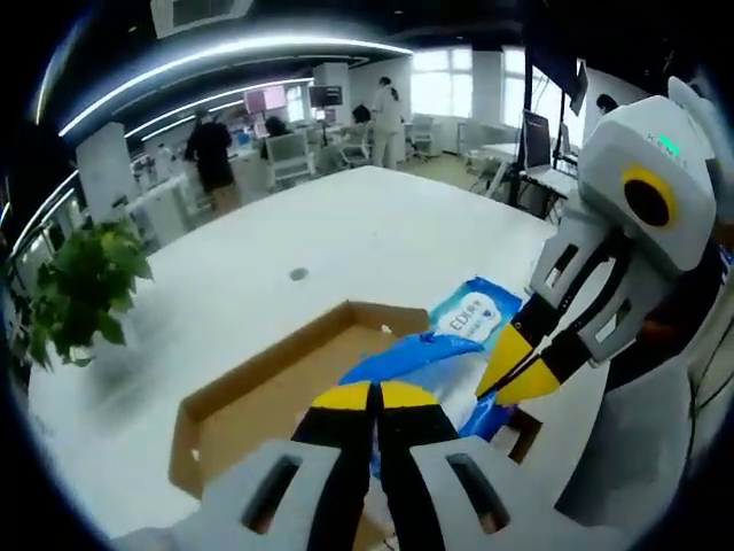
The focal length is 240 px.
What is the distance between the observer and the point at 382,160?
11.419 ft

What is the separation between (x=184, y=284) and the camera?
487 millimetres

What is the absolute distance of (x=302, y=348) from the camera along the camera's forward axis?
1.060 ft

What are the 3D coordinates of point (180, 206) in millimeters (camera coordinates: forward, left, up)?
(2153, 2382, 821)

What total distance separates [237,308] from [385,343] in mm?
313

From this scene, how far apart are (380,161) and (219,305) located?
3540 millimetres

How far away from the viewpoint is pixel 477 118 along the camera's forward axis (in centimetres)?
379.5

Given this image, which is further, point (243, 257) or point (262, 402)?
point (243, 257)

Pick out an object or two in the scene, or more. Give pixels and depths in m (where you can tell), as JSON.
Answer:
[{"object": "open brown cardboard box", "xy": [258, 385], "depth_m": 0.281}, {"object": "potted plant", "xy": [87, 288]}, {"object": "soft blue-and-white wipes pack", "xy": [475, 315], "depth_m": 0.336}, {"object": "table", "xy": [344, 231], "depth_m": 0.628}]

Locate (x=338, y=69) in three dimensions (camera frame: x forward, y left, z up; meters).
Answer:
(4.491, 0.948, 5.187)

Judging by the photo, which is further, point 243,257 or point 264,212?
point 264,212

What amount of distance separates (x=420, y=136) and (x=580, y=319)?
4.936 metres

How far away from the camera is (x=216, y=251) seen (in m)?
0.595

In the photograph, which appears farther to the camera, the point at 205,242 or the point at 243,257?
the point at 205,242

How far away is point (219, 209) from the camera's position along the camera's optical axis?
2.192m

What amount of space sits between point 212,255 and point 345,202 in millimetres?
461

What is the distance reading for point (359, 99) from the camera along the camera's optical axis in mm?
5191

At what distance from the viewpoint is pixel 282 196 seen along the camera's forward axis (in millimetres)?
894
